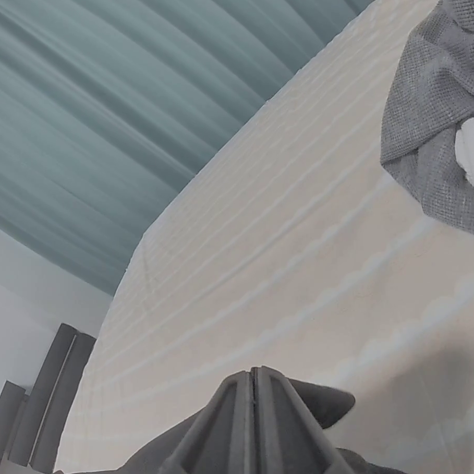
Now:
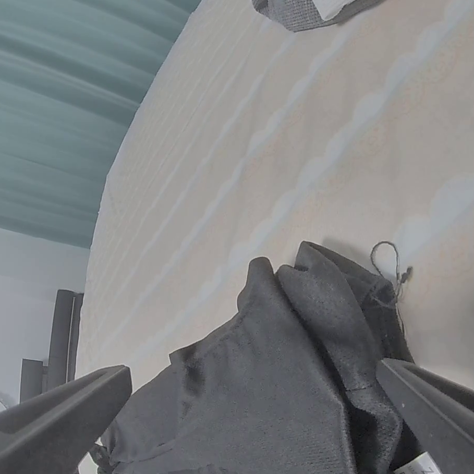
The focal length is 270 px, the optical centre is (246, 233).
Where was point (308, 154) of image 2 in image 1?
[444, 407]
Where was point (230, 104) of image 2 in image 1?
[334, 268]
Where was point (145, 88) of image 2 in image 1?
[203, 161]
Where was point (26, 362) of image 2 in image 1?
[9, 384]
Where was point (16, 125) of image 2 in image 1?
[68, 157]
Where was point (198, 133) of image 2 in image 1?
[283, 277]
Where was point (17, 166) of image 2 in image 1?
[58, 194]
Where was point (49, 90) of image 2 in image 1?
[109, 135]
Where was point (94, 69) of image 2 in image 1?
[157, 127]
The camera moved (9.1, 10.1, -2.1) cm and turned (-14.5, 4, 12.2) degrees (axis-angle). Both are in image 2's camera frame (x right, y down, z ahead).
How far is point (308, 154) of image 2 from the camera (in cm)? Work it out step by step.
Match in image 1: (444, 407)
Lens distortion: too large to triangulate
Estimated depth ≈ 18.1 cm
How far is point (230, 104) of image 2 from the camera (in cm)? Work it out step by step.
Match in image 1: (334, 268)
Lens distortion: too large to triangulate
Estimated depth ≈ 30.2 cm
